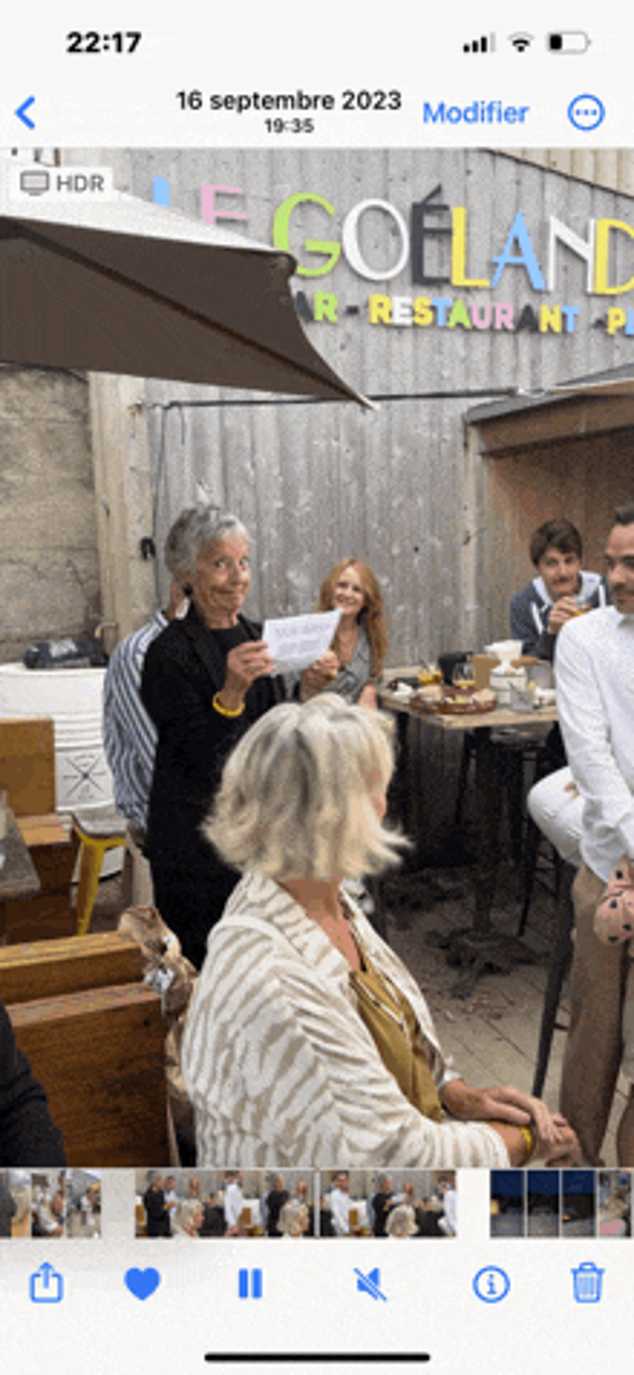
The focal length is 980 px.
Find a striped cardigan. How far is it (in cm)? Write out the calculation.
Position in the image: (306, 1053)
Edge pixels: (208, 941), (422, 1168)
Span in the image = sqrt((422 - 208)^2 + (1168 - 941)^2) = 312 px
Real span: about 43.0 cm
Distance = focal length * real span / span in the image = 980 * 43.0 / 312 = 135.1 cm
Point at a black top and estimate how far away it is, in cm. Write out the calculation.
Position in the image: (194, 730)
Edge pixels: (177, 863), (194, 609)
Span in the image = sqrt((194 - 177)^2 + (863 - 609)^2) = 255 px
Real span: about 52.4 cm
Distance = focal length * real span / span in the image = 980 * 52.4 / 255 = 201.4 cm
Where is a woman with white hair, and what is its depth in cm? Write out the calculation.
Position in the image: (327, 978)
Edge pixels: (263, 719), (373, 1163)
Span in the image = sqrt((373 - 263)^2 + (1163 - 719)^2) = 457 px
Real span: about 66.4 cm
Distance = focal length * real span / span in the image = 980 * 66.4 / 457 = 142.4 cm
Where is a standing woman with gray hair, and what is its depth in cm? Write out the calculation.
Position in the image: (200, 716)
Edge pixels: (188, 958), (211, 508)
Span in the image = sqrt((211 - 188)^2 + (958 - 508)^2) = 451 px
Real span: about 92.8 cm
Distance = focal length * real span / span in the image = 980 * 92.8 / 451 = 201.6 cm
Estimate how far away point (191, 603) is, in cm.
206.6
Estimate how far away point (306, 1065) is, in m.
1.330
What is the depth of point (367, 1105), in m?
1.356
